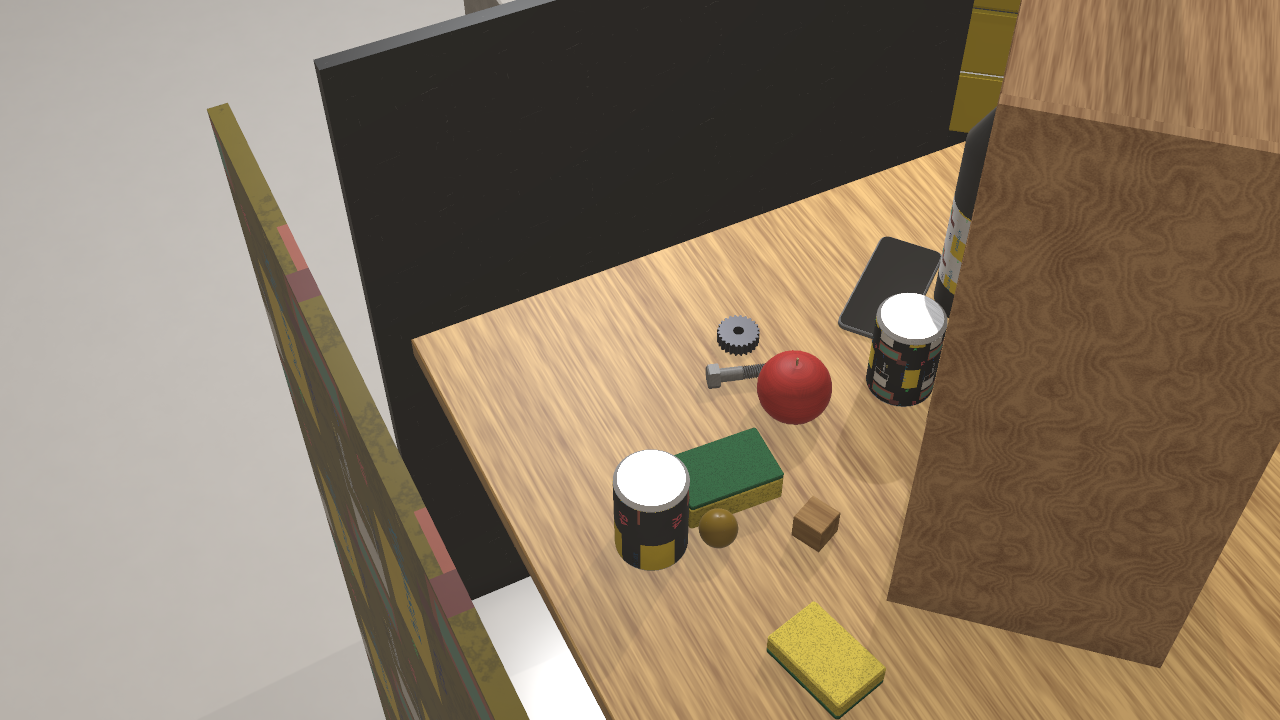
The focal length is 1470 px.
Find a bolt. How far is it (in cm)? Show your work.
Location: (730, 374)
Edge pixels: (706, 377), (760, 370)
Apparent size = √((760 − 706)² + (377 − 370)²) = 54 px
Actual size ≈ 6.2 cm
Distance from the camera = focal length × actual size / apparent size = 1470 × 6.2 / 54 = 168.8 cm
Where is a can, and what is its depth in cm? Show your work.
Location: (906, 349)
Edge pixels: (894, 405), (916, 294)
Apparent size = √((916 − 894)² + (405 − 294)²) = 113 px
Actual size ≈ 12.5 cm
Distance from the camera = focal length × actual size / apparent size = 1470 × 12.5 / 113 = 162.6 cm
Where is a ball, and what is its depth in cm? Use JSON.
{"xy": [718, 528], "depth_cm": 145.3}
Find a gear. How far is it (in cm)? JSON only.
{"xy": [738, 335], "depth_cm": 164.8}
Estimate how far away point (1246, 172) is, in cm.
95.4
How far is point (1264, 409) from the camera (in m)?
1.104
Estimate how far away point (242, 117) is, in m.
3.182
